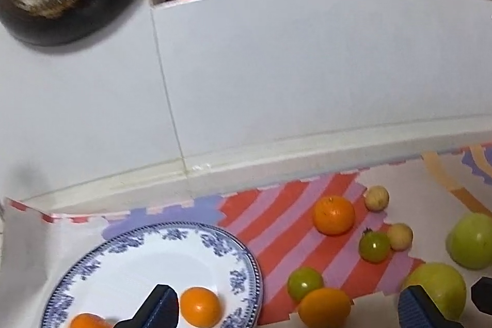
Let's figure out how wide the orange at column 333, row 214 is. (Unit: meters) 0.04
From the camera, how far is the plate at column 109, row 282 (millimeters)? 279
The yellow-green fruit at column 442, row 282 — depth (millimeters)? 195
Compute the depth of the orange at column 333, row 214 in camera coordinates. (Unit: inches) 12
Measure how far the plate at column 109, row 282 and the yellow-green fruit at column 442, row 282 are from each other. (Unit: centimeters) 30
